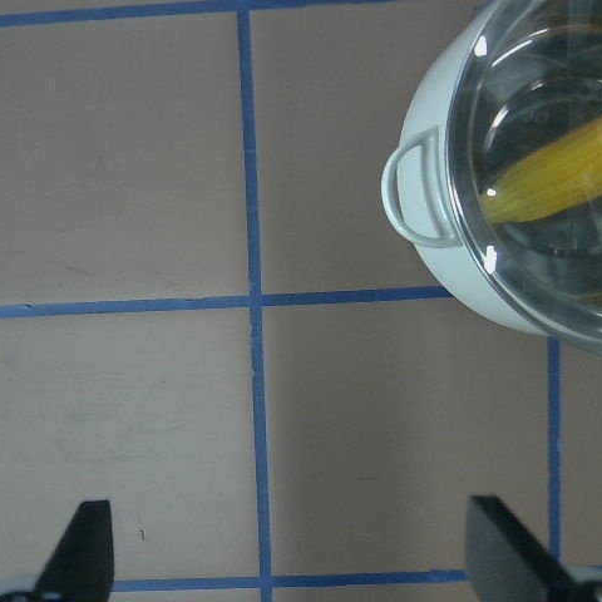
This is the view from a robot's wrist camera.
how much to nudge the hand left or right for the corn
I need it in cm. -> The side offset from the fingertips to the corn works out to 21.4 cm to the right.
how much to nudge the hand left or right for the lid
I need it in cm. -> The side offset from the fingertips to the lid works out to 18.6 cm to the right.
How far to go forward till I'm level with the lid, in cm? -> The approach depth from the fingertips to the lid is about 23.4 cm.
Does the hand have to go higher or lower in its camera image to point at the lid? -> Pointing the TCP at the lid means moving it in the image up.
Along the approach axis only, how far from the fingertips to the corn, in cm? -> Depth-wise, along the approach, the corn lies in front of the fingers by 22.5 cm.
